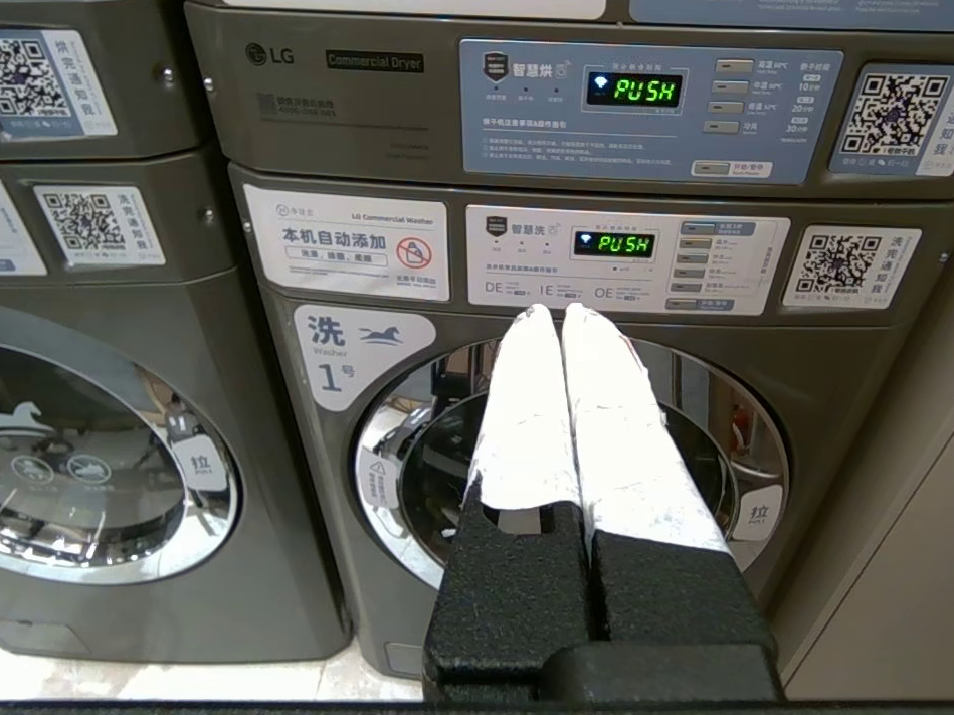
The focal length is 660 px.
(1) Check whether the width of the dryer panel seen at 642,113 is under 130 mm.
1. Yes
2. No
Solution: 1
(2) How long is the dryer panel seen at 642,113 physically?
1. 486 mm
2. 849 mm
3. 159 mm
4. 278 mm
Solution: 4
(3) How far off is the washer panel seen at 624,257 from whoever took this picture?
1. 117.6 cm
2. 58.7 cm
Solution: 2
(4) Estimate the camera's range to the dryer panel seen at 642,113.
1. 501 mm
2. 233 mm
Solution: 1
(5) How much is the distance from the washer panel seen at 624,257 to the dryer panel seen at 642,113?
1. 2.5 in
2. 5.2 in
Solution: 2
